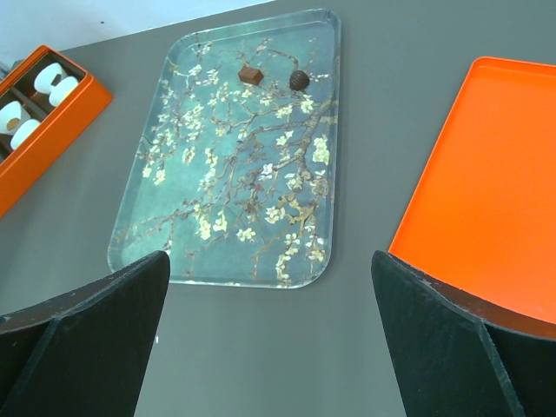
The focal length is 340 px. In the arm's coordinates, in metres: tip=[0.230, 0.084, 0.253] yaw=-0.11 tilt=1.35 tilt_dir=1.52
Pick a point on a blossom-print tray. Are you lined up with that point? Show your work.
Blossom-print tray: pixel (230, 187)
Spot straight below the gripper: (339, 330)
Gap right in the picture ≈ -0.130 m
Gap up in the picture ≈ 0.191 m
Picture right, in the arm's axes = (cos(yaw), sin(yaw)) = (cos(-0.11), sin(-0.11)) = (0.994, -0.110)
Picture up, in the arm's axes = (-sin(yaw), cos(yaw)) = (0.110, 0.994)
Move = gap right × picture right + gap up × picture up = -0.130 × (0.994, -0.110) + 0.191 × (0.110, 0.994) = (-0.108, 0.204) m
Goal = tip + move = (0.230, 0.084) + (-0.108, 0.204) = (0.122, 0.288) m
Length of the move = √((-0.108)² + 0.204²) = 0.231 m
Lined up (within 0.02 m)? 0.231 ≥ 0.02, so no
